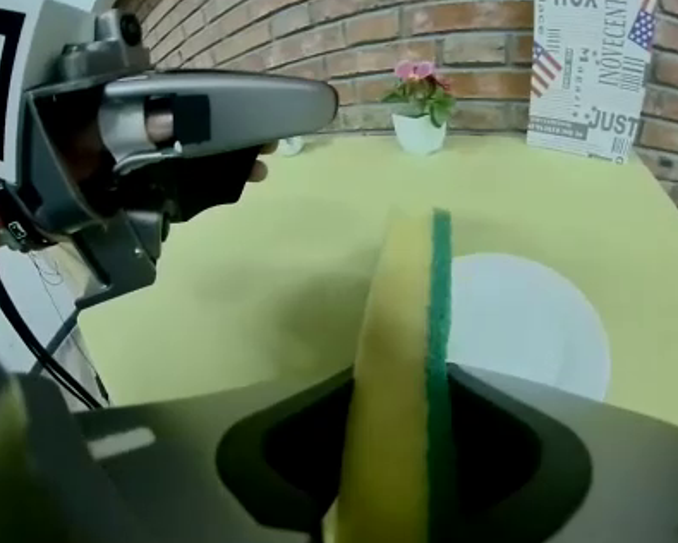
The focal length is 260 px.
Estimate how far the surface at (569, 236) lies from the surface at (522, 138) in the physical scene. around 273 mm
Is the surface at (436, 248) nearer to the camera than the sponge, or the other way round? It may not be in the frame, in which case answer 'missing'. the sponge
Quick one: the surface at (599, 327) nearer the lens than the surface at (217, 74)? no
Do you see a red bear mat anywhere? no
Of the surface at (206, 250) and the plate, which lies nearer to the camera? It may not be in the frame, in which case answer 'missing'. the plate
